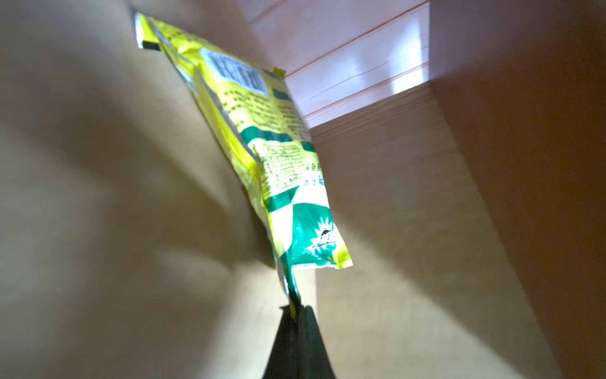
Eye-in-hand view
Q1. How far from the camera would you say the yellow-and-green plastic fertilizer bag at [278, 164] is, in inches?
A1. 4.7

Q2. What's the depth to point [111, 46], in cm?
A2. 7.6

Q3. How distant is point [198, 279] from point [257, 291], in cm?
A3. 4.2

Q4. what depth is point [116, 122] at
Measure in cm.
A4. 7.3

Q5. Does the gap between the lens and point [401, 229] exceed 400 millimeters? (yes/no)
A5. no

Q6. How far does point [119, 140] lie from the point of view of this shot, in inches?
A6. 2.9

